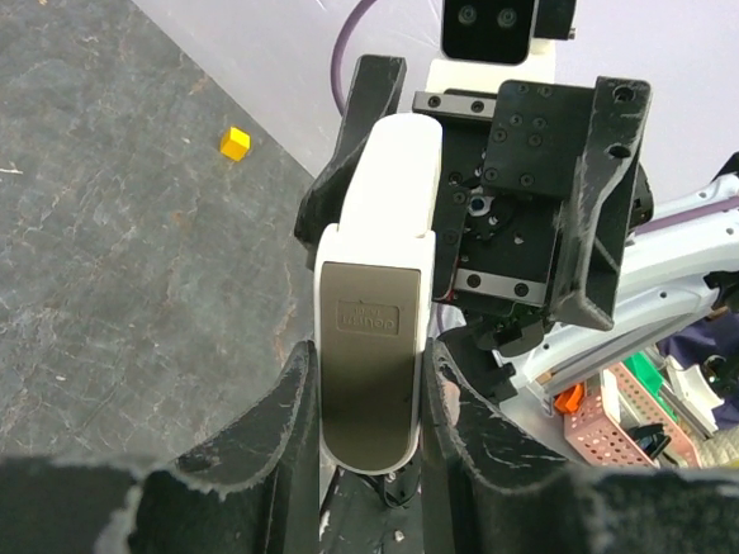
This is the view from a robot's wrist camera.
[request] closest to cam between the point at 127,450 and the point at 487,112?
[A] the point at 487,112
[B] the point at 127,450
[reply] A
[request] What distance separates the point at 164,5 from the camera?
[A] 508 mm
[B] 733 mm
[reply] B
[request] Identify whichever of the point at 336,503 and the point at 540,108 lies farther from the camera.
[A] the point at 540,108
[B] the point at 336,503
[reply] B
